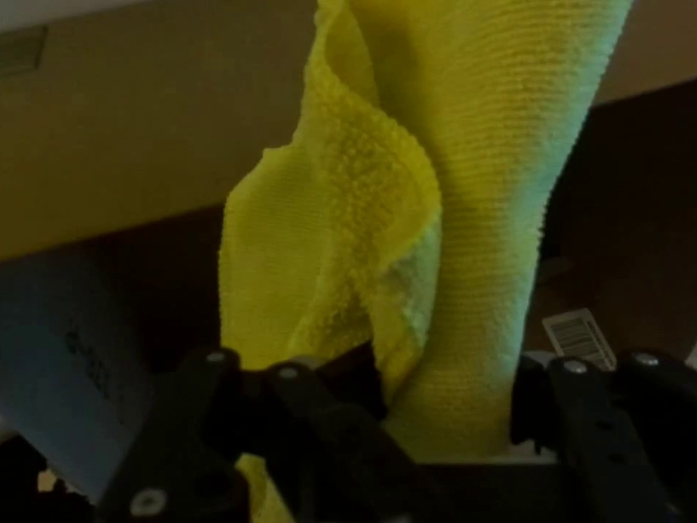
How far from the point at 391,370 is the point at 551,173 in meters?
0.061

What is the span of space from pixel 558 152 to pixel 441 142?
2.7 cm

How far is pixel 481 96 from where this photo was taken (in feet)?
0.410

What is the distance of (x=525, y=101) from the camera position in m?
0.121

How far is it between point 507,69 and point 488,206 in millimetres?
31

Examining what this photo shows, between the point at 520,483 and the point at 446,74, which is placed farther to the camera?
the point at 446,74

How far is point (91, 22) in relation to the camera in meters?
0.358

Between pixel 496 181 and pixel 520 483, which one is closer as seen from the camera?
pixel 520 483

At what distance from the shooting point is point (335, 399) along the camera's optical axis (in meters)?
0.112

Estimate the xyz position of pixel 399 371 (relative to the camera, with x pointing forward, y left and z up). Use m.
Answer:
(0.133, -0.013, -0.027)

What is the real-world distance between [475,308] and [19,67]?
1.065 ft

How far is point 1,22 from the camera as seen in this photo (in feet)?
1.196

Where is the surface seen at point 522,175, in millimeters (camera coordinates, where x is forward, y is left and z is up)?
(125, -40, 20)

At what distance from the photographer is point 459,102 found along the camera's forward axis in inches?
5.06

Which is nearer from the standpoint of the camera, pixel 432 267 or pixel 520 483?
pixel 520 483

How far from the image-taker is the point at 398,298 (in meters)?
0.128

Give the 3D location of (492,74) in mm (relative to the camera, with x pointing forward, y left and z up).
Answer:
(123, -32, 42)

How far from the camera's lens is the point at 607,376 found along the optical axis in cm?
12.5

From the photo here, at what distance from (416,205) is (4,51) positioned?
1.133 ft

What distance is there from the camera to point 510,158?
12.4 centimetres

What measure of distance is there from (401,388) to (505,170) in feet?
0.201
